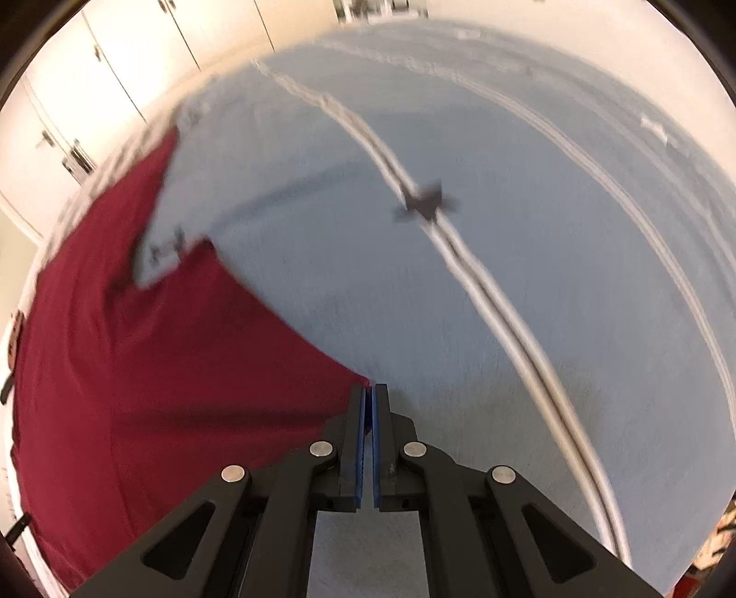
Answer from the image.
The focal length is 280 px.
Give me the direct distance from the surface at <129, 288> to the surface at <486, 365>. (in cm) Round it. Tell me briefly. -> distance from the surface at <129, 288> to the surface at <486, 365> is roughly 26 centimeters
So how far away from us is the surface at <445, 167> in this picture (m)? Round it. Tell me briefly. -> From the viewpoint of this photo, the surface at <445, 167> is 0.17 meters away.
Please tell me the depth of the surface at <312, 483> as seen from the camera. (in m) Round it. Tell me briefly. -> The surface at <312, 483> lies at roughly 0.06 meters from the camera.
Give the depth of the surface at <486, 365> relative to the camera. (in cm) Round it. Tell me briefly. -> The surface at <486, 365> has a depth from the camera of 11 centimeters.
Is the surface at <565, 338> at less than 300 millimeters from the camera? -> yes
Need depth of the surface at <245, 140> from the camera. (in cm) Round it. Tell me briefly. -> Along the camera's viewing axis, the surface at <245, 140> is 24 centimeters out.
